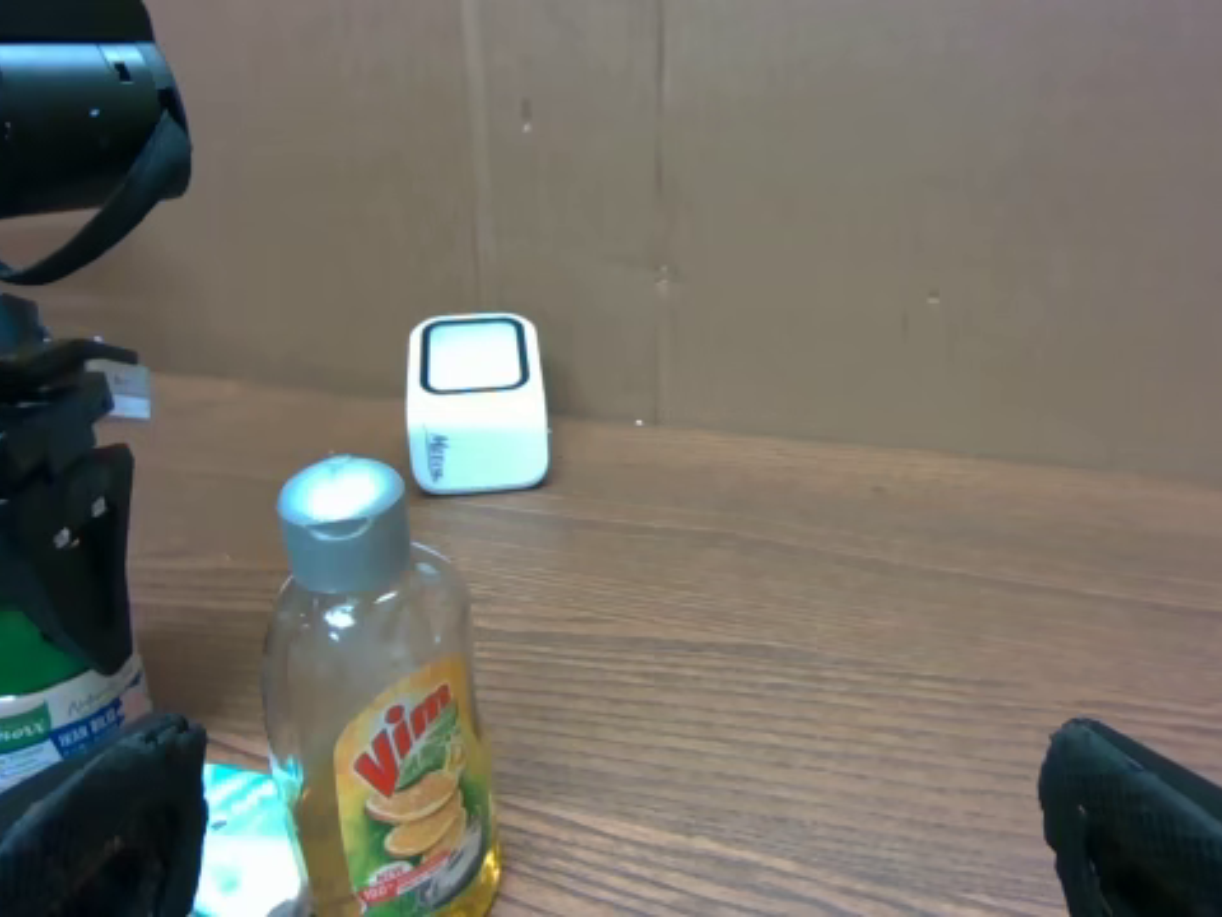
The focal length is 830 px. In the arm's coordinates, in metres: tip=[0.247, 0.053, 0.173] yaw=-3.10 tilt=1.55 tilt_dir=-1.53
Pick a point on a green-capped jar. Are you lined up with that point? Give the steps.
Green-capped jar: pixel (16, 714)
Where the gripper would land, going straight down: below the image
Error right in the image ~ -0.202 m
Error up in the image ~ 0.129 m
Image right, in the arm's axes = (cos(yaw), sin(yaw)) = (cos(-3.10), sin(-3.10)) = (-0.999, -0.042)
Image up, in the arm's axes = (-sin(yaw), cos(yaw)) = (0.042, -0.999)
Move = error right * image right + error up * image up = -0.202 * (-0.999, -0.042) + 0.129 * (0.042, -0.999) = (0.207, -0.120) m
Goal = tip + move = (0.247, 0.053) + (0.207, -0.120) = (0.454, -0.067) m
Distance to move = sqrt(0.207**2 + (-0.120)**2) = 0.239 m
Lined up (within 0.02 m)? 0.239 >= 0.02, so no
